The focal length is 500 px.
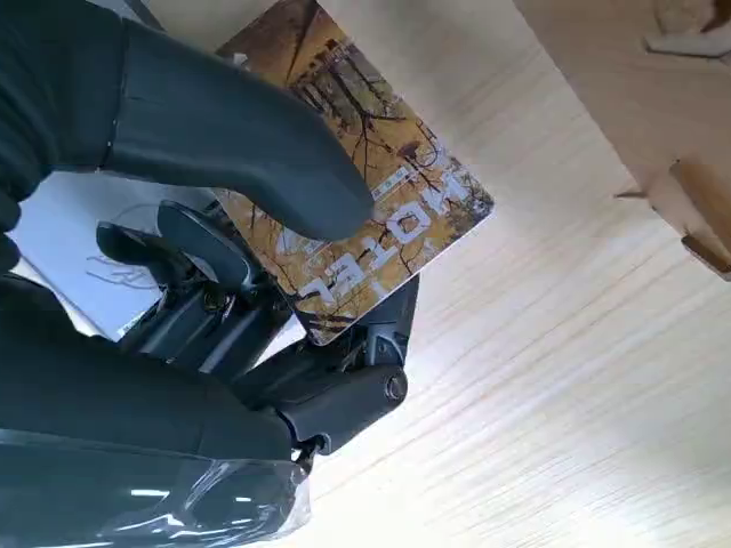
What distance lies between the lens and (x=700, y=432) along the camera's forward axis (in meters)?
0.22

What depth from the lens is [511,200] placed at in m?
0.18

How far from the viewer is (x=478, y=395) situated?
0.722ft

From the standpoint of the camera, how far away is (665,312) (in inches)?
7.70

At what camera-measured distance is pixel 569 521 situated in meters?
0.26

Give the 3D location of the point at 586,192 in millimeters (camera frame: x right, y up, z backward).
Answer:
(78, 29, -175)

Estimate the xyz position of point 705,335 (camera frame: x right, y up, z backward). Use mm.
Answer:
(138, -25, -200)

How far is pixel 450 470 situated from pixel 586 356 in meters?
0.09

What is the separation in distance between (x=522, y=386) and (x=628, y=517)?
10.9 cm

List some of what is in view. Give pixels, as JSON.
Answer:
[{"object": "yellow-brown printed card", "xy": [395, 212]}]

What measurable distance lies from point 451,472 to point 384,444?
3.8 centimetres

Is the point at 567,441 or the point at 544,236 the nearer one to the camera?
the point at 544,236

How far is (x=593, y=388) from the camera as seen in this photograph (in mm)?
216

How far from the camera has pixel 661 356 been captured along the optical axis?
206mm

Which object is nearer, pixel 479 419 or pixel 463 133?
pixel 463 133

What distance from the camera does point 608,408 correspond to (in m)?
0.22

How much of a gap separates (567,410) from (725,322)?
7.2cm
